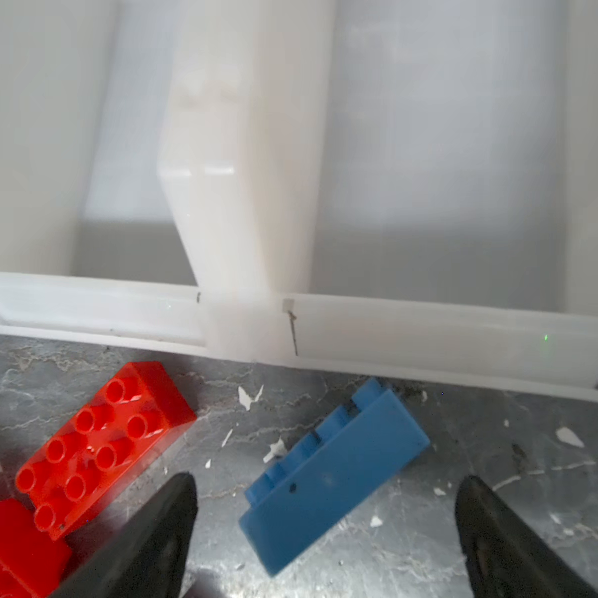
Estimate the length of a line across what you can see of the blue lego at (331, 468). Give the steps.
Actual size ≈ 6.5 cm
Endpoints: (248, 539), (404, 407)
Apparent size = sqrt((404 - 248)^2 + (539 - 407)^2) = 204 px
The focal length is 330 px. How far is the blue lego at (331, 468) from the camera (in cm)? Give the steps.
Depth = focal length * actual size / apparent size = 330 * 6.5 / 204 = 10.5 cm
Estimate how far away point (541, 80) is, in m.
0.137
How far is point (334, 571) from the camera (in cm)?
13.0
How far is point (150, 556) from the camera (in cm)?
6.5
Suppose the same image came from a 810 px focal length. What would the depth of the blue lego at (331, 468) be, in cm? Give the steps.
Depth = focal length * actual size / apparent size = 810 * 6.5 / 204 = 25.8 cm
